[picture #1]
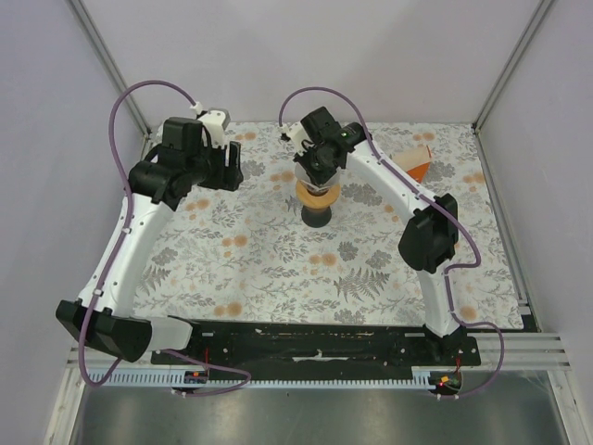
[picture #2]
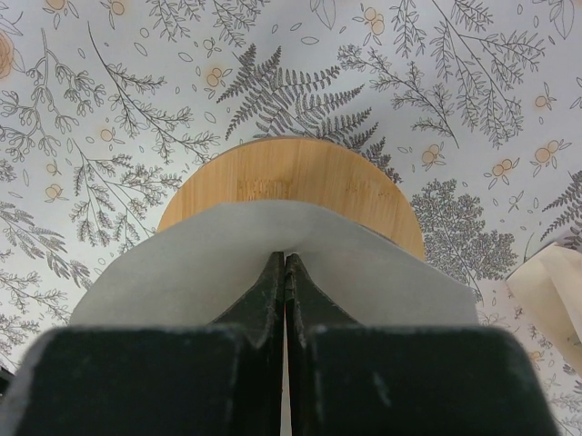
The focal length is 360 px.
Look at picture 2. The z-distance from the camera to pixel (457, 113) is 275 millimetres.
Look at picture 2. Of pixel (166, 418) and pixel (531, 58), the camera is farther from pixel (531, 58).
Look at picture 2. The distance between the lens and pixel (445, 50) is 259 millimetres.
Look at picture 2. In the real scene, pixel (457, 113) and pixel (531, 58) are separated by 63 millimetres, point to point.
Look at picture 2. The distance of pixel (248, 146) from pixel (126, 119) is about 180 millimetres.
